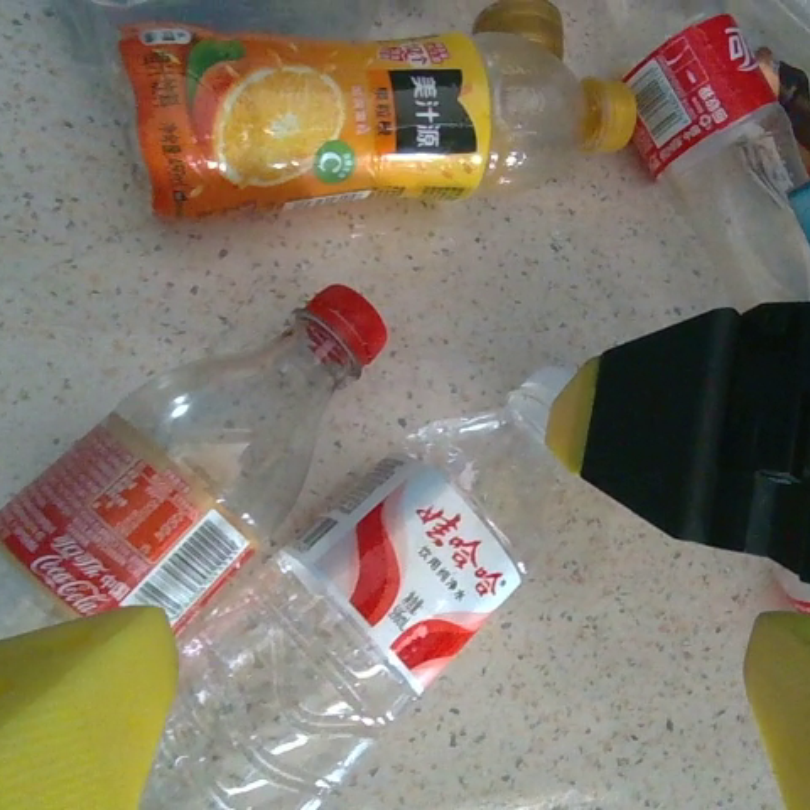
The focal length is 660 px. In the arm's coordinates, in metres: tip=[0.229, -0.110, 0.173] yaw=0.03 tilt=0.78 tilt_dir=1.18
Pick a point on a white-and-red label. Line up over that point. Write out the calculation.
White-and-red label: pixel (399, 583)
Where the gripper would land: (320, 596)
Error right in the image ≈ 0.021 m
Error up in the image ≈ 0.004 m
Image right, in the arm's axes = (cos(yaw), sin(yaw)) = (cos(0.03), sin(0.03)) = (1.000, 0.030)
Image up, in the arm's axes = (-sin(yaw), cos(yaw)) = (-0.030, 1.000)
Move = error right × image right + error up × image up = 0.021 × (1.000, 0.030) + 0.004 × (-0.030, 1.000) = (0.021, 0.005) m
Target = tip + move = (0.229, -0.110) + (0.021, 0.005) = (0.250, -0.105) m
Distance to move = √(0.021² + 0.005²) = 0.022 m
Already lined up (within 0.02 m)? 0.022 ≥ 0.02, so no
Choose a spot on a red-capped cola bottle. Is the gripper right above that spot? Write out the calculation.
Red-capped cola bottle: pixel (178, 490)
Where the gripper would land: (320, 596)
Error right in the image ≈ -0.042 m
Error up in the image ≈ 0.029 m
Image right, in the arm's axes = (cos(yaw), sin(yaw)) = (cos(0.03), sin(0.03)) = (1.000, 0.030)
Image up, in the arm's axes = (-sin(yaw), cos(yaw)) = (-0.030, 1.000)
Move = error right × image right + error up × image up = -0.042 × (1.000, 0.030) + 0.029 × (-0.030, 1.000) = (-0.043, 0.028) m
Target = tip + move = (0.229, -0.110) + (-0.043, 0.028) = (0.186, -0.082) m
Distance to move = √((-0.043)² + 0.028²) = 0.051 m
Lined up (within 0.02 m)? 0.051 ≥ 0.02, so no
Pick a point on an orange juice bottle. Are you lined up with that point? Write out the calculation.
Orange juice bottle: pixel (331, 118)
Where the gripper would land: (320, 596)
Error right in the image ≈ -0.005 m
Error up in the image ≈ 0.156 m
Image right, in the arm's axes = (cos(yaw), sin(yaw)) = (cos(0.03), sin(0.03)) = (1.000, 0.030)
Image up, in the arm's axes = (-sin(yaw), cos(yaw)) = (-0.030, 1.000)
Move = error right × image right + error up × image up = -0.005 × (1.000, 0.030) + 0.156 × (-0.030, 1.000) = (-0.010, 0.156) m
Target = tip + move = (0.229, -0.110) + (-0.010, 0.156) = (0.219, 0.046) m
Distance to move = √((-0.010)² + 0.156²) = 0.156 m
Lined up (within 0.02 m)? 0.156 ≥ 0.02, so no
